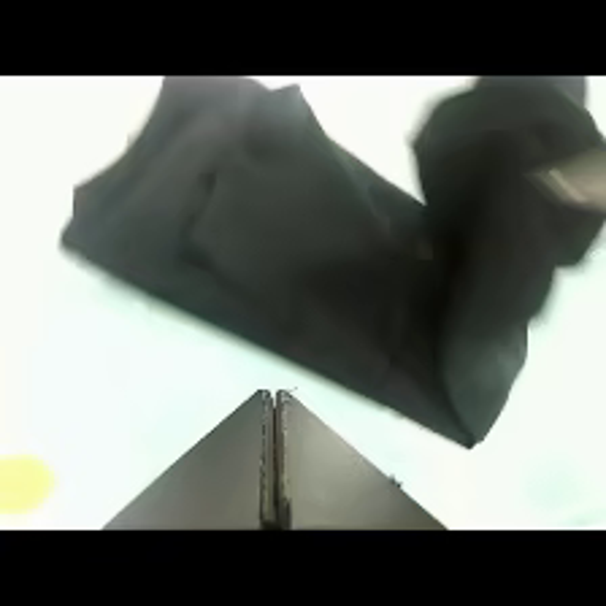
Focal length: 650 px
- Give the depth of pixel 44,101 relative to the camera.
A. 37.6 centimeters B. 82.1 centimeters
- A
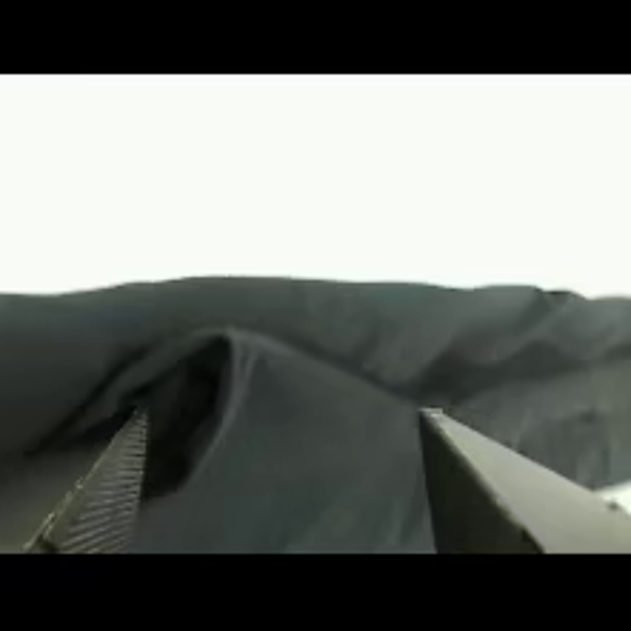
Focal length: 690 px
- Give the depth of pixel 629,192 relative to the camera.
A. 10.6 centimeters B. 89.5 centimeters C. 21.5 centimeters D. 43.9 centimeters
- D
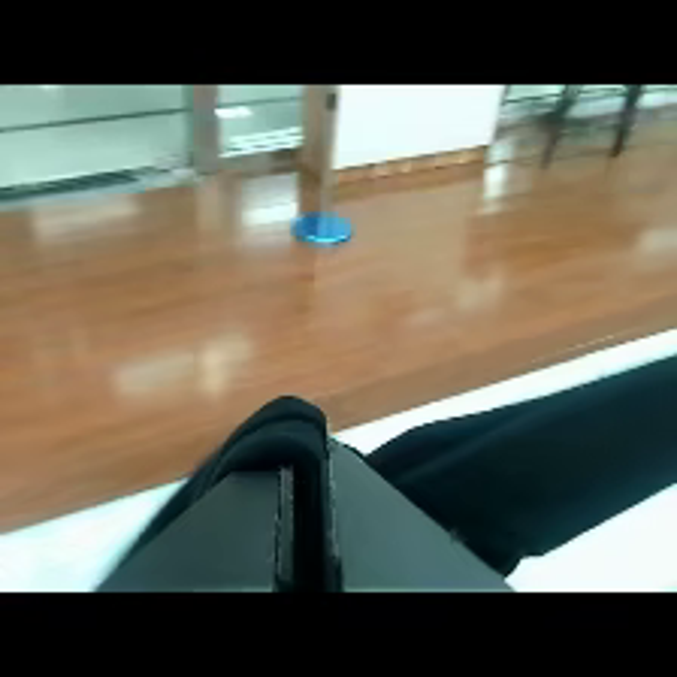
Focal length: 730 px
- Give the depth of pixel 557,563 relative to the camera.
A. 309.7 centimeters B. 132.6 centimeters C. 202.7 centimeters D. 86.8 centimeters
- D
